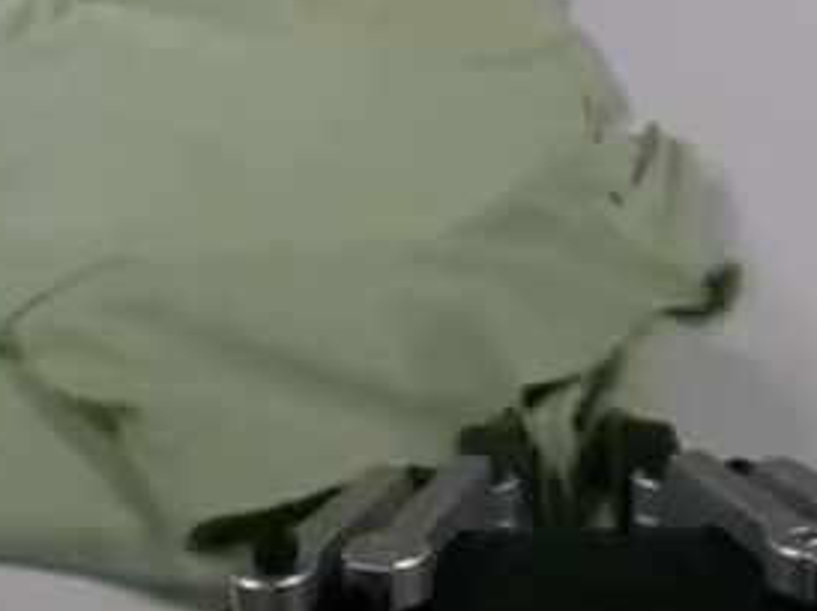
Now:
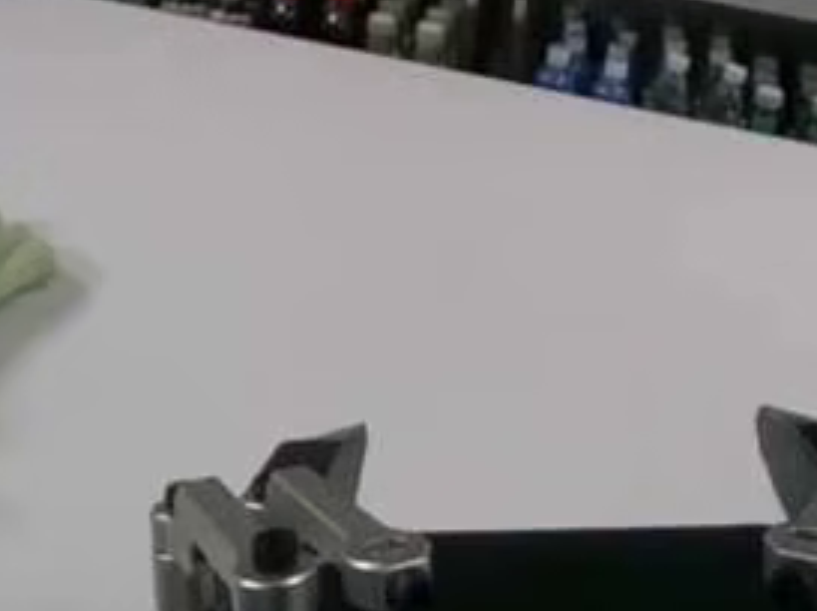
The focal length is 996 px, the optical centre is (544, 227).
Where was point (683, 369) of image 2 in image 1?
[704, 137]
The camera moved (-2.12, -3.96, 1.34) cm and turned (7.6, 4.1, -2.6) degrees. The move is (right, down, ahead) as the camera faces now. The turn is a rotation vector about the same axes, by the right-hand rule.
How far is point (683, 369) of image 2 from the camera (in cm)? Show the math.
Match in image 1: (704, 137)
Lens distortion: small
Without the rotation = (704, 137) rotated by (-7.6, -4.1, 2.6) degrees = (632, 275)
Shift in y = 275 − 369 = -94 px
Pixels from centre = 275 − 227 = 48 px
Depth = (focal length × move down − pixels from centre × move ahead) / shift = (996 × (-3.96) − 48 × 1.34) / (-94) = (-3944.16 − 64.32) / (-94) = -4008.48 / (-94) = 42.6 cm
